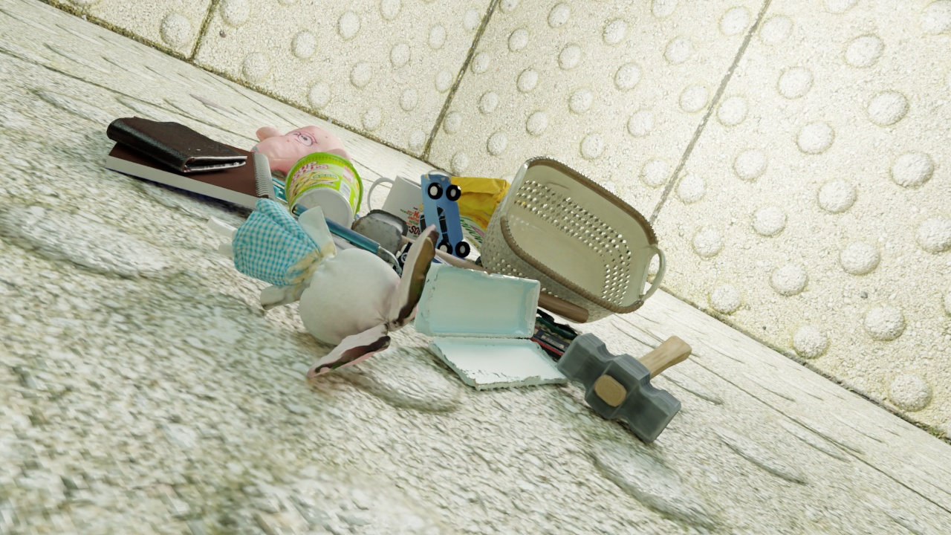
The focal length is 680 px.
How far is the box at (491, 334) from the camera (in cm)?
66.7
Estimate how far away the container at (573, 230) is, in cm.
96.9
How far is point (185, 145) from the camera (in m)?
0.743
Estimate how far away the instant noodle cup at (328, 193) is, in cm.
82.0
